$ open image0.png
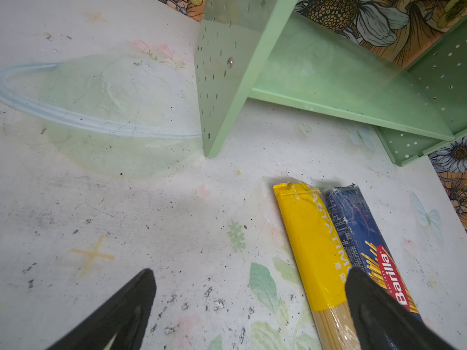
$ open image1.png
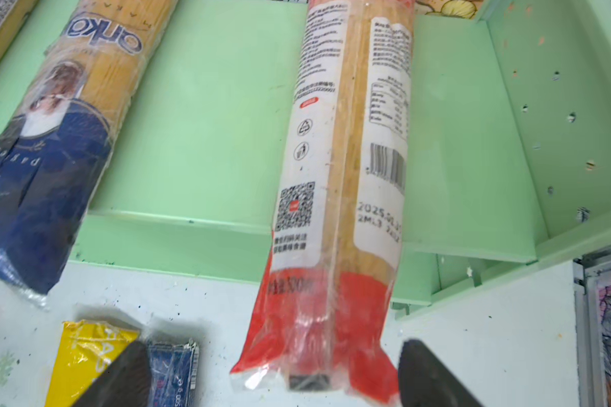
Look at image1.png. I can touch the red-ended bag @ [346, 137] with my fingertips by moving 41 mm right, 16 mm up and 108 mm forward.
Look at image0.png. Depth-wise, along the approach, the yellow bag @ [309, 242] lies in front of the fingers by 123 mm.
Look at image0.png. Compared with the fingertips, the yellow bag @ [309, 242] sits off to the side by 76 mm right.
